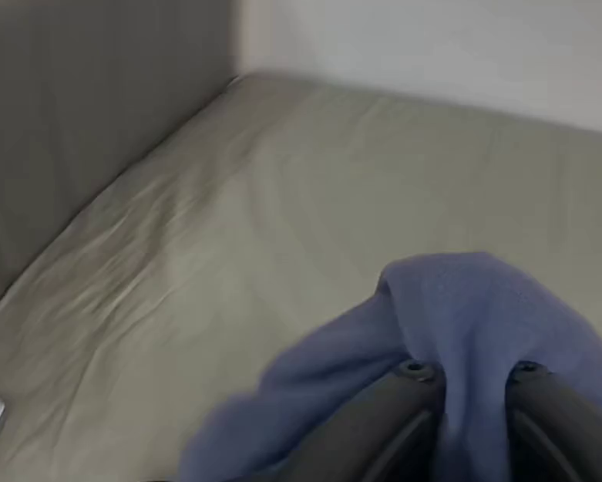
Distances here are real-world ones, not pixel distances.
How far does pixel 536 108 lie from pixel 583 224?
462 millimetres

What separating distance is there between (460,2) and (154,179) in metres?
0.77

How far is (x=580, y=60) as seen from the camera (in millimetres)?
837

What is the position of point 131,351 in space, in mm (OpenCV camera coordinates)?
(-211, 134, 517)

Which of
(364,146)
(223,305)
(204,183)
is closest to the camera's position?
(223,305)

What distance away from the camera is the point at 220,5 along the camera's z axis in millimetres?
933

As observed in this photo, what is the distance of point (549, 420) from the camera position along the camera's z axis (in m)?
0.07

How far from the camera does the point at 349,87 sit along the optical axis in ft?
3.52

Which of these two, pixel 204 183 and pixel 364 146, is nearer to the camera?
pixel 204 183

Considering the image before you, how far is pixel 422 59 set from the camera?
0.99 meters

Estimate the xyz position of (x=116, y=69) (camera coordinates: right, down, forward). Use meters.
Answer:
(-0.333, -0.263, 0.692)

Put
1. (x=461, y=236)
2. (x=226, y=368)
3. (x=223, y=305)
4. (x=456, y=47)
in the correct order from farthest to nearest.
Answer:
1. (x=456, y=47)
2. (x=461, y=236)
3. (x=223, y=305)
4. (x=226, y=368)

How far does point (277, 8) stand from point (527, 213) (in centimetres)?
80.9

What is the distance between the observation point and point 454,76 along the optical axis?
3.244ft

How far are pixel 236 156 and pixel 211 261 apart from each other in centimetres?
26.7

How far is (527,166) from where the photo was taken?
789mm

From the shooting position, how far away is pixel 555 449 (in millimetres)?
62

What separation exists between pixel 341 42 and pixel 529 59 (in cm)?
48.1

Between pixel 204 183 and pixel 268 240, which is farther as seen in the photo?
pixel 204 183

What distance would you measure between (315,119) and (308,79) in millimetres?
237

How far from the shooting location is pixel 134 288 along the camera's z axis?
0.59 metres

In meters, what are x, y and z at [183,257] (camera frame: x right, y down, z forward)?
(-0.168, 0.026, 0.628)

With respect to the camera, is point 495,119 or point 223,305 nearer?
point 223,305
